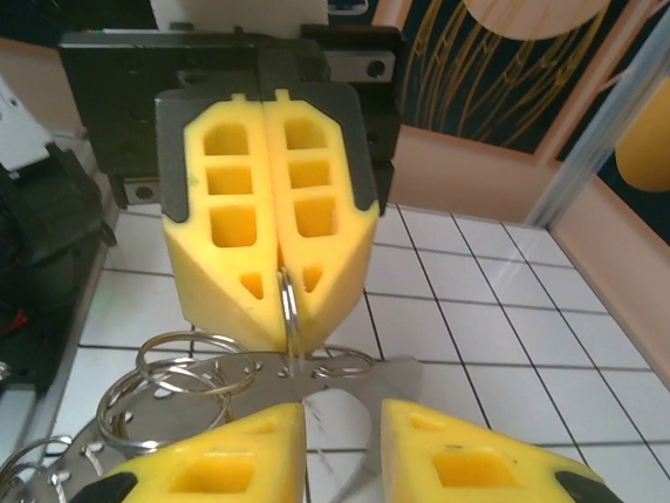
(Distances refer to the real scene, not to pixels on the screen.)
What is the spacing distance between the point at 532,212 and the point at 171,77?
87.0cm

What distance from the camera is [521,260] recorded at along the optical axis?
0.736 meters

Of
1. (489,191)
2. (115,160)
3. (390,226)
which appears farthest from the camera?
(489,191)

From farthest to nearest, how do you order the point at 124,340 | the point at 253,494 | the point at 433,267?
the point at 433,267 → the point at 124,340 → the point at 253,494

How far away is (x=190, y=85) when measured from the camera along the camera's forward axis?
0.404 feet

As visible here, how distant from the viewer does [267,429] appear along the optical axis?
0.079 metres

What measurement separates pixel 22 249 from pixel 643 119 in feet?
2.785

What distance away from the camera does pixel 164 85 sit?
13.2 centimetres

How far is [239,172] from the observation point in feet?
0.363

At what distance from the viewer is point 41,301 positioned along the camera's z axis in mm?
404

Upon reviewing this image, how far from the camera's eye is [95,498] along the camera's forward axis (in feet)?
0.193

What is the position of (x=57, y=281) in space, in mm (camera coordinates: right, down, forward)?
(-242, 27, 401)

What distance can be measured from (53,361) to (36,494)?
111mm

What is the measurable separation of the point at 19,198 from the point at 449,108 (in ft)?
1.944

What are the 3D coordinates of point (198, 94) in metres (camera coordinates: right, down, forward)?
(-0.035, -0.040, 0.119)

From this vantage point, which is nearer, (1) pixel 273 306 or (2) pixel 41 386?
(1) pixel 273 306

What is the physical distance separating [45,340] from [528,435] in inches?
18.70

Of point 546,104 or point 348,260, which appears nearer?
point 348,260

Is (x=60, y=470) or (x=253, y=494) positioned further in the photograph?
(x=60, y=470)

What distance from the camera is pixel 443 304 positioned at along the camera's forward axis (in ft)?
1.970

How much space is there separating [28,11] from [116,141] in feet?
1.856

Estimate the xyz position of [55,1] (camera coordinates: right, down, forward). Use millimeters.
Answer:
(-125, -112, 207)

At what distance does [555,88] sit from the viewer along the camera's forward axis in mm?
727
